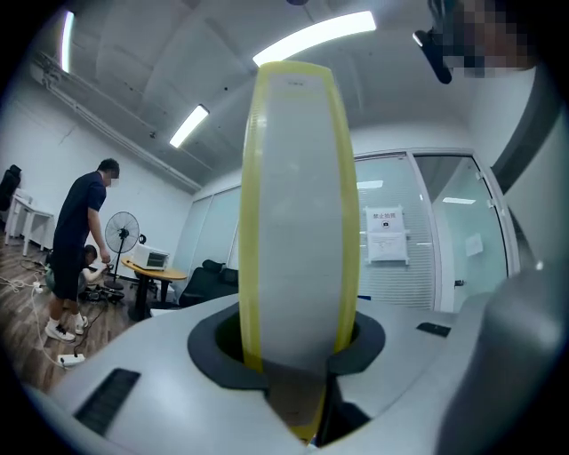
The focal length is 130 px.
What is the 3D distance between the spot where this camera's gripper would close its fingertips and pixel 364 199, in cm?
130.1

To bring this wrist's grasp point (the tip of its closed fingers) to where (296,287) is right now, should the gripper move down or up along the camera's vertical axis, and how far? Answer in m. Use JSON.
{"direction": "up", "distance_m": 0.025}

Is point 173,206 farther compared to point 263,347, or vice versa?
point 173,206

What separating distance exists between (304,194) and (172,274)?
2.201m

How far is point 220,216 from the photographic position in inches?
86.31

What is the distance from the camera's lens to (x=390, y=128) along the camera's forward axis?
1215 mm

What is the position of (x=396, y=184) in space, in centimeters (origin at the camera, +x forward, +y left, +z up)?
(102.6, -106.3, 39.1)

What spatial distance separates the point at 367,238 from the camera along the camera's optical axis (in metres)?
1.004

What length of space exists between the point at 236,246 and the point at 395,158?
2146 millimetres

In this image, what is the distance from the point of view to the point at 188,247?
2.433 metres

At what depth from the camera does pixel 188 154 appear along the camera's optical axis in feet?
7.754

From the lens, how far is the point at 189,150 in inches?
100.92

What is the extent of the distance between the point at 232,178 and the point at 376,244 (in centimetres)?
253.3

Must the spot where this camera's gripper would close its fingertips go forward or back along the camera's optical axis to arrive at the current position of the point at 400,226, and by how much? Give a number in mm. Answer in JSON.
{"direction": "forward", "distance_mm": 788}

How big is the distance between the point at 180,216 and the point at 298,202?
3.925 meters

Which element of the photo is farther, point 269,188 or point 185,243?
point 185,243

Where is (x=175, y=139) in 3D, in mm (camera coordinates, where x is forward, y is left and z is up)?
(1716, 1881, 1510)

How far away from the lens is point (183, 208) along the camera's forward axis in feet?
9.914

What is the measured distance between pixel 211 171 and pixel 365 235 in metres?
3.614

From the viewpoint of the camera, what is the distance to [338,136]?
0.209ft

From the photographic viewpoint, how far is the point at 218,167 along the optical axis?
9.975 ft

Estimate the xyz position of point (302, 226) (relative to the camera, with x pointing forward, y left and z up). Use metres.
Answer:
(0.060, -0.009, 0.000)

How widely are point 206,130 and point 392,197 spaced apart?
3.273m

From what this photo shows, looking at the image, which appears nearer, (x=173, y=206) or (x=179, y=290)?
(x=179, y=290)

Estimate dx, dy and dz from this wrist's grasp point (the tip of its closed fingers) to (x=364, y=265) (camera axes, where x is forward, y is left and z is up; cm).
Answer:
(83.8, -63.5, -26.2)

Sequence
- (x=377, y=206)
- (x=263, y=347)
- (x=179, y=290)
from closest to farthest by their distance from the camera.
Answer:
(x=263, y=347) < (x=377, y=206) < (x=179, y=290)

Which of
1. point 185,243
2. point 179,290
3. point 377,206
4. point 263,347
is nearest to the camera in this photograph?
point 263,347
